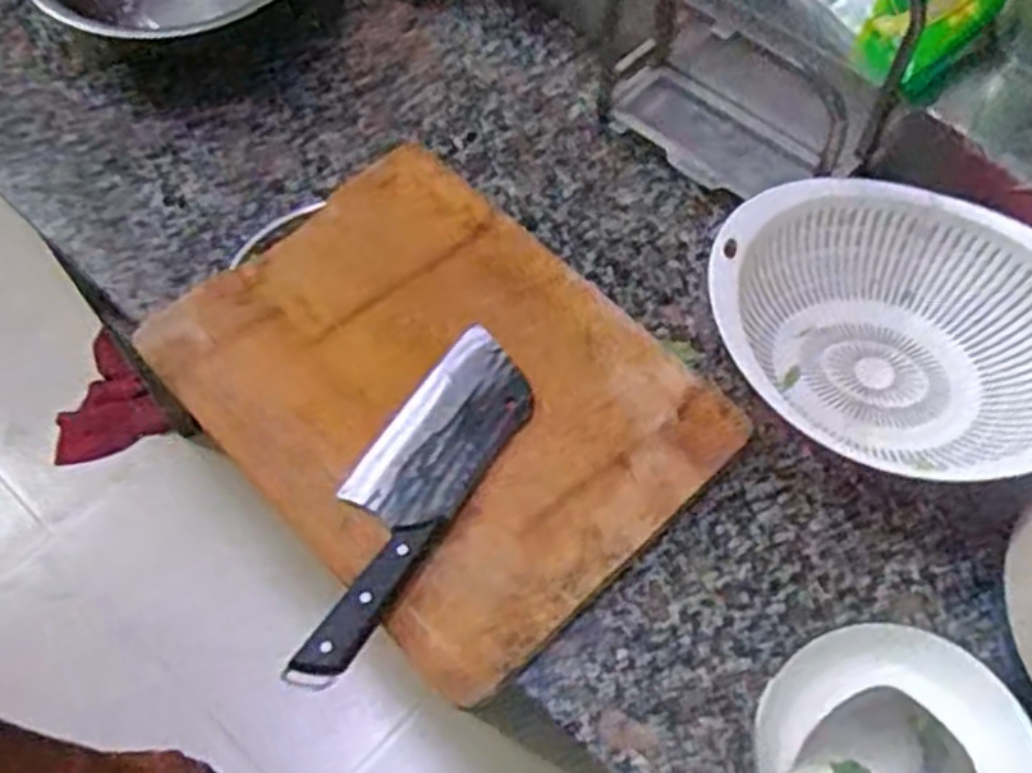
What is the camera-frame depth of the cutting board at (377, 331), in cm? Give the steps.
Opposite edges: (276, 242), (607, 584)
True size parallel to the image plane ~ 36.6 cm
Size in pixels = sqrt((607 - 276)**2 + (584 - 242)**2) = 476 px
Focal length ~ 970 px
Distance from the camera = focal length * true size / size in pixels = 970 * 36.6 / 476 = 74.6 cm
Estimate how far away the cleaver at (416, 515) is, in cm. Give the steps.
Opposite edges: (513, 362), (283, 677)
True size parallel to the image plane ~ 27.7 cm
Size in pixels = sqrt((513 - 283)**2 + (677 - 362)**2) = 390 px
Distance from the camera = focal length * true size / size in pixels = 970 * 27.7 / 390 = 68.9 cm
